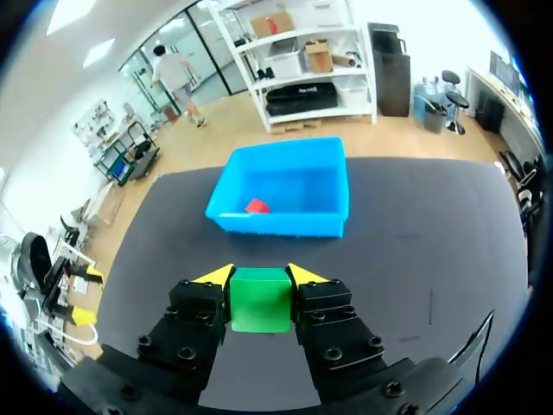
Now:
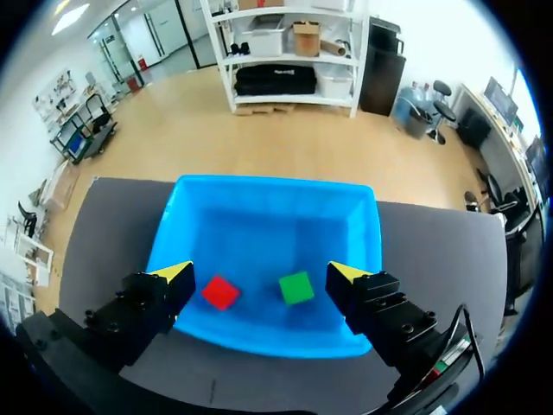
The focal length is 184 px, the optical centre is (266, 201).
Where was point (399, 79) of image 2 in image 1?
[409, 77]
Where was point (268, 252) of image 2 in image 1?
[290, 191]
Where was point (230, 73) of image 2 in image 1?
[260, 96]
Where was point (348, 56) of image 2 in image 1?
[359, 66]
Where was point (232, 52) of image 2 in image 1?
[259, 77]
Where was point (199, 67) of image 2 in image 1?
[231, 93]
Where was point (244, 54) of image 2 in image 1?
[269, 77]
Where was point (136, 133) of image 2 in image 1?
[180, 156]
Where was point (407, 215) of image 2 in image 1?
[389, 163]
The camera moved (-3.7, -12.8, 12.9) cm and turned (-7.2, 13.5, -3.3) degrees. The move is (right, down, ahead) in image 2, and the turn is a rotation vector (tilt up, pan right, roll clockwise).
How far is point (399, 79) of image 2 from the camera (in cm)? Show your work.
Same point in image 1: (409, 77)
Lens distortion: too large to triangulate
Estimated depth: about 98.7 cm
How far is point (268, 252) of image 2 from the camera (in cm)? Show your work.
Same point in image 1: (290, 191)
Lens distortion: small
With the camera's turn undone = (290, 191) rotated by (7.2, -13.5, 3.3) degrees = (248, 168)
Parallax in y = 168 - 252 = -84 px
Pixels from centre = 168 - 201 = -33 px
Depth = (focal length * move down - pixels from centre * move ahead) / parallax = (184 * (-12.8) - (-33) * 12.9) / (-84) = (-2355.2 - (-425.7)) / (-84) = -1929.5 / (-84) = 23.0 cm
